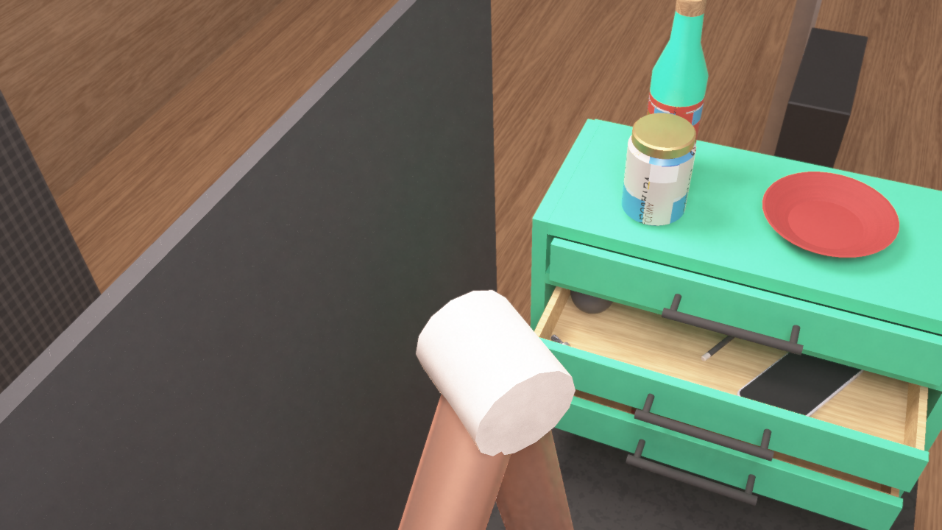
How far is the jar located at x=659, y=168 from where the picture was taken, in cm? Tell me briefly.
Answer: Estimated at 90.5 cm.
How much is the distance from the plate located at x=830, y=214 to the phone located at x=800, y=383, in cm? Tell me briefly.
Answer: Straight line: 19.7 cm.
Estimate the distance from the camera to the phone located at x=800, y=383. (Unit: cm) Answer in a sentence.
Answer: The phone located at x=800, y=383 sits about 99.2 cm away.
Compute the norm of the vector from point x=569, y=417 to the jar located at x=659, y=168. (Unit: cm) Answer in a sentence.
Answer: I'd say 32.8 cm.
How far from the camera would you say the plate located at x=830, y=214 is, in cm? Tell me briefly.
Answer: Estimated at 96.5 cm.
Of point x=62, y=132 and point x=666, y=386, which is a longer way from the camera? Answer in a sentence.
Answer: It would be point x=62, y=132.
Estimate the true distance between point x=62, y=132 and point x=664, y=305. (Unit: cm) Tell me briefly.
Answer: Around 270.6 cm, point to point.
